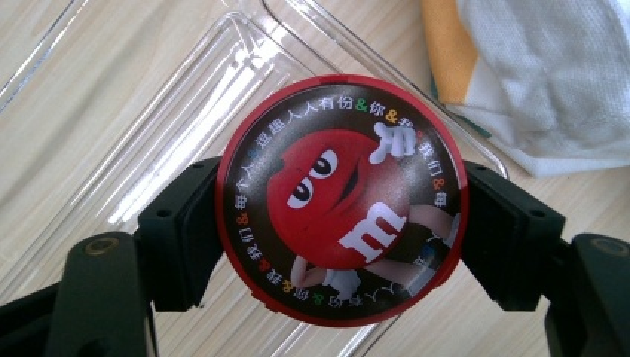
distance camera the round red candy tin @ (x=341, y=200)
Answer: About 81 mm
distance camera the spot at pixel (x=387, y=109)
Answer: About 78 mm
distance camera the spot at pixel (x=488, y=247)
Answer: About 80 mm
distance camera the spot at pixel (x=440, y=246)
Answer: About 82 mm
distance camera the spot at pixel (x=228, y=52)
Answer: About 188 mm
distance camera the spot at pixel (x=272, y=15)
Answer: About 186 mm
